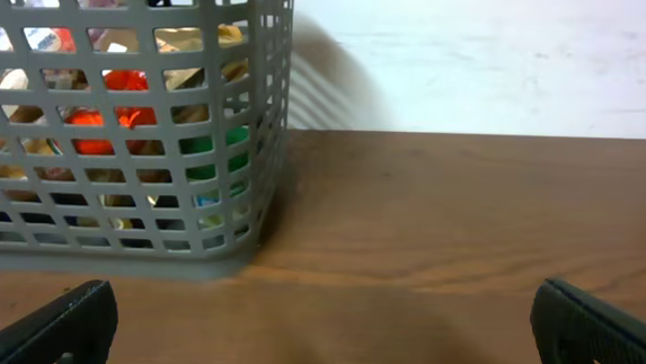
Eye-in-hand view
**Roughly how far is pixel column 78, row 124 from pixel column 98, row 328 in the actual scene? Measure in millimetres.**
192 mm

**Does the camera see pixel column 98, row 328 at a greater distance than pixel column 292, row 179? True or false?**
False

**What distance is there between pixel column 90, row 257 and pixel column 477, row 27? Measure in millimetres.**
560 mm

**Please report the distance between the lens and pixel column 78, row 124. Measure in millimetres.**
236 mm

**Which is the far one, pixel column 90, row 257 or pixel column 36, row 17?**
Pixel column 90, row 257

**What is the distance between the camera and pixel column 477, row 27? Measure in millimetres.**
526 mm

